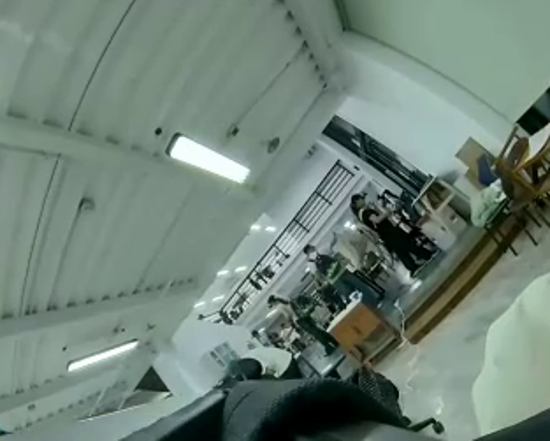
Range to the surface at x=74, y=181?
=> 1682 millimeters
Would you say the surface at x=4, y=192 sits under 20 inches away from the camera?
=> nope
